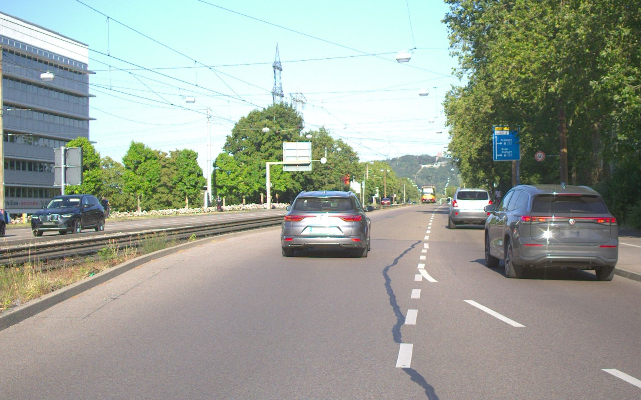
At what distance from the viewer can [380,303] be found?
15003 mm

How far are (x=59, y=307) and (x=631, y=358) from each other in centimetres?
683

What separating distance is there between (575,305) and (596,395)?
22.4 ft

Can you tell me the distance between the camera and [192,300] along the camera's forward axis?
49.6 ft

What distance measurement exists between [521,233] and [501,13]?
41.8 m

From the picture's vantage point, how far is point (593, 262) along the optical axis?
1816 cm

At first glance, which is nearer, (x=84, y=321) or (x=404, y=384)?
(x=404, y=384)

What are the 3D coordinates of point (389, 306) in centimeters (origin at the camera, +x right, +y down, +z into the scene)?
(90, 140, 1458)

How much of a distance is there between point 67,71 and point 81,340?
45387 millimetres

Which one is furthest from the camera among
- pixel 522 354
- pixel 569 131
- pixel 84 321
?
pixel 569 131

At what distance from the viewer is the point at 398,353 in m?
10.6

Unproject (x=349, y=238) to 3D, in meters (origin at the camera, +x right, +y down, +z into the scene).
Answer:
(0.62, 0.85, 23.25)

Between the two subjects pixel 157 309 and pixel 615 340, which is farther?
pixel 157 309

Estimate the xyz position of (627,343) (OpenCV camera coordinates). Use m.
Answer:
(3.09, 1.47, 11.47)

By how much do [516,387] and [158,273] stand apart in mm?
11625

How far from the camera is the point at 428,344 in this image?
11168 millimetres

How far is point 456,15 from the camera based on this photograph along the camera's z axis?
209ft

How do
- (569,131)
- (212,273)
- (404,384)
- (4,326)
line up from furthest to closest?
(569,131), (212,273), (4,326), (404,384)

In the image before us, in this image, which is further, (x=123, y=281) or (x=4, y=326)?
(x=123, y=281)

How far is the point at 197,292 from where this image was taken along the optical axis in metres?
16.2

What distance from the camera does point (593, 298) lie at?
16428 mm

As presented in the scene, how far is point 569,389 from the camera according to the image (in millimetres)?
8933

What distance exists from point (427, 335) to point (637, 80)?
76.4 feet
